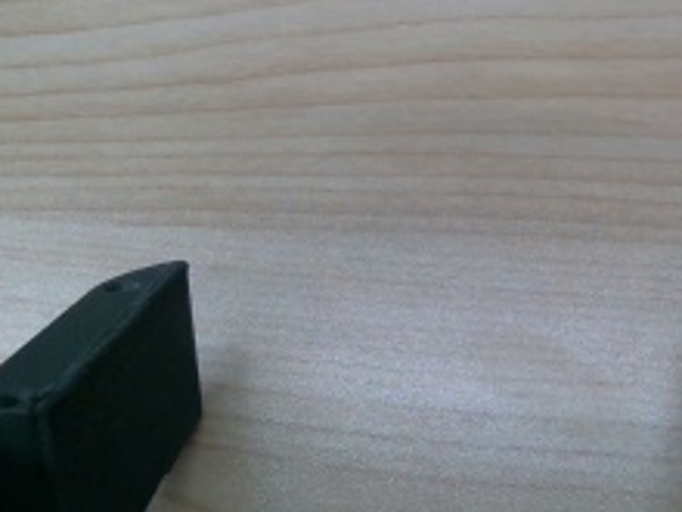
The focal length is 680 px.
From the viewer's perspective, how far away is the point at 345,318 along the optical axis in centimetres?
11.0

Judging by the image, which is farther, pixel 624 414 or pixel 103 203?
pixel 103 203

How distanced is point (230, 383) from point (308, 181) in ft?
0.126

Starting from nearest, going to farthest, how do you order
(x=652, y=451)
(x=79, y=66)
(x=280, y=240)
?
(x=652, y=451) < (x=280, y=240) < (x=79, y=66)

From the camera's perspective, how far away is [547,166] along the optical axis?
11.9 cm

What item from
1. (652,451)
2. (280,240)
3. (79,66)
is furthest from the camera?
(79,66)

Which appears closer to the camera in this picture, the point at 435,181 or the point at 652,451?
the point at 652,451

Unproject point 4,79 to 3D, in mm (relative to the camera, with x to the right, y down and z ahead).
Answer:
(-66, -35, 141)

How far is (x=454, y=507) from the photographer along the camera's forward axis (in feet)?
0.309

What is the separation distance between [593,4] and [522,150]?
0.042 metres

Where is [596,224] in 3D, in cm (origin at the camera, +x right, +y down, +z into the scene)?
(4.4, -0.5, 11.3)

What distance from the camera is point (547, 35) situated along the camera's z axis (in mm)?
134

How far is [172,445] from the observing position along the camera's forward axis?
0.272 feet

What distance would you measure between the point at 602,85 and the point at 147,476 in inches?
4.13

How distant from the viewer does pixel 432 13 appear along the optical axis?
0.140m

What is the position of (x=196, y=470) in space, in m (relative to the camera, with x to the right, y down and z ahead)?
(-0.021, 0.031, 0.101)

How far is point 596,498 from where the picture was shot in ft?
0.303

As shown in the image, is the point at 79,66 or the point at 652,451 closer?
the point at 652,451

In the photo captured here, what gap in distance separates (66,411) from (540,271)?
7.5 centimetres

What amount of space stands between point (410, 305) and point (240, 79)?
0.059 metres

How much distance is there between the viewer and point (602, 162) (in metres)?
0.118

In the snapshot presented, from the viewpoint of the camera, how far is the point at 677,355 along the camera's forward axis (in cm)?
10.1
